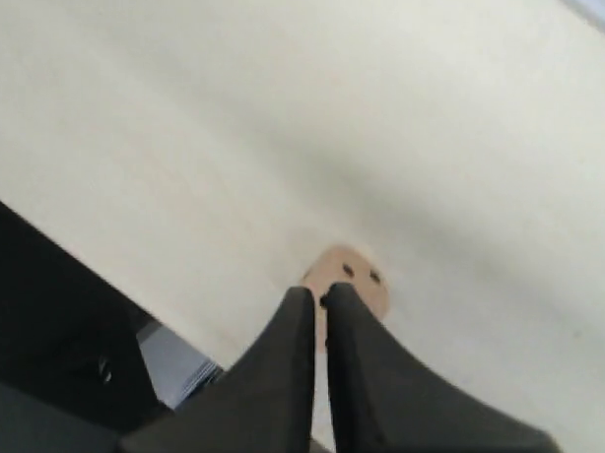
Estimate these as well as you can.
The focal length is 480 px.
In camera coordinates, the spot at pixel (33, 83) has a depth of 20.6 cm.
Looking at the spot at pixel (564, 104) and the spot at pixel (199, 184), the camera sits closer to the spot at pixel (564, 104).
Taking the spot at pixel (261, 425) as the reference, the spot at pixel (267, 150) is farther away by 13.2 cm.
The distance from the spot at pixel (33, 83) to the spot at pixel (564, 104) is 20.7 cm.
